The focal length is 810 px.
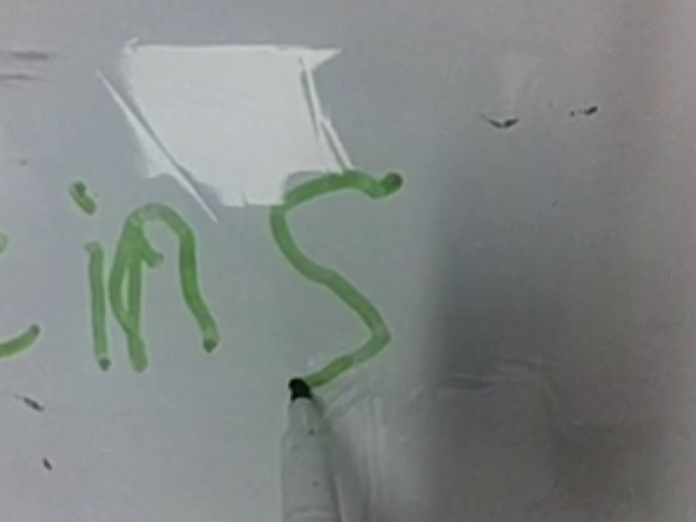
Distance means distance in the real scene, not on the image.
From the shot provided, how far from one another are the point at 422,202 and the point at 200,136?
0.119 ft

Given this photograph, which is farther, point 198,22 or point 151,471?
point 151,471

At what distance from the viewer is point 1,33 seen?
0.397ft

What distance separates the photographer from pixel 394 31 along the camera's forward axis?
0.117m

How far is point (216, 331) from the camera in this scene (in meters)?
0.135

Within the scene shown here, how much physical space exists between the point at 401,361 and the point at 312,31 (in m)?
0.056

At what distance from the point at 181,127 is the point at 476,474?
0.256ft

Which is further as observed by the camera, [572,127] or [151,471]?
[151,471]

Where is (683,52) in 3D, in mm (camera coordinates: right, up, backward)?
(51, 32, -113)

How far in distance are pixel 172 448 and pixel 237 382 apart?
0.020 m

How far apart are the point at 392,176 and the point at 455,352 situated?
31mm

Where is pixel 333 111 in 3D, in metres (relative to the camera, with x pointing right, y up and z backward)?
(-0.002, 0.023, -0.121)

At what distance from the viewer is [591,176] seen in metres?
0.121

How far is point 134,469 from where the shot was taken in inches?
5.74

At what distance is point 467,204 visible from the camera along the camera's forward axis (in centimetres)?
12.4

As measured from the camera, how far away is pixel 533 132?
12.0 centimetres

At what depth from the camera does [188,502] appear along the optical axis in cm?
14.7

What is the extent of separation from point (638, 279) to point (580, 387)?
2.1 cm

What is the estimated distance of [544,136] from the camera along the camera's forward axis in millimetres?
120

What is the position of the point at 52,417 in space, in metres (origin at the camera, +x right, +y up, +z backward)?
(-0.056, -0.030, -0.144)

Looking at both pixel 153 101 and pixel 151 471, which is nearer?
pixel 153 101
